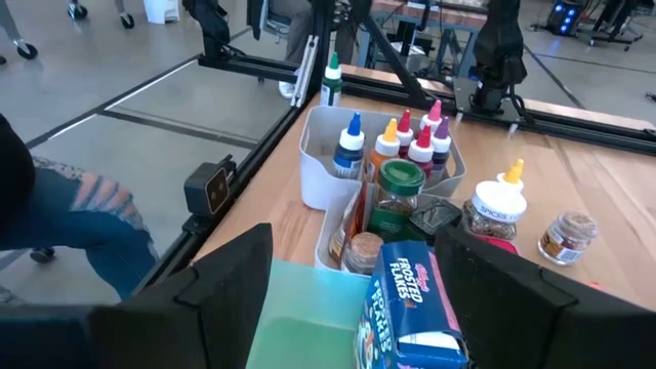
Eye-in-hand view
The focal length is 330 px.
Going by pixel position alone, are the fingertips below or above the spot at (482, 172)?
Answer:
Below.
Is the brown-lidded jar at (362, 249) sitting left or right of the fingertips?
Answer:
Right.
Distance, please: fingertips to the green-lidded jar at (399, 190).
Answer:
20.5 centimeters.
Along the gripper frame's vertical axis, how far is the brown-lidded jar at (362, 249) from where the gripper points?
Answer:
Down: 10.5 centimeters.
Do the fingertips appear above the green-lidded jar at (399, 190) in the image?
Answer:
No.
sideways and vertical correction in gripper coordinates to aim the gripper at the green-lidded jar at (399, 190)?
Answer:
Right: 5.5 centimeters; down: 5.9 centimeters.
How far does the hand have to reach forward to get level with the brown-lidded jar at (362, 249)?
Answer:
16.2 centimeters.
